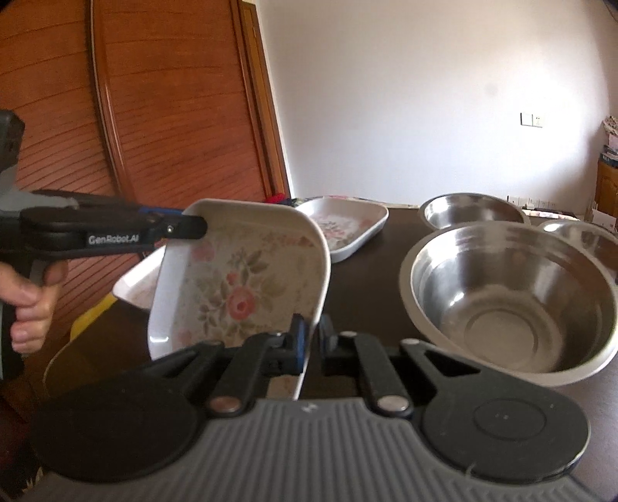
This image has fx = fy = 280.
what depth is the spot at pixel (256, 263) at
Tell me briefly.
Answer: Roughly 6.1 inches from the viewpoint.
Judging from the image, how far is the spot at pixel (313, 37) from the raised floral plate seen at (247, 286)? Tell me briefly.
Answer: Roughly 85.8 inches.
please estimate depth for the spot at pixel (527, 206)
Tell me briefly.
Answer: Looks like 60.9 inches.
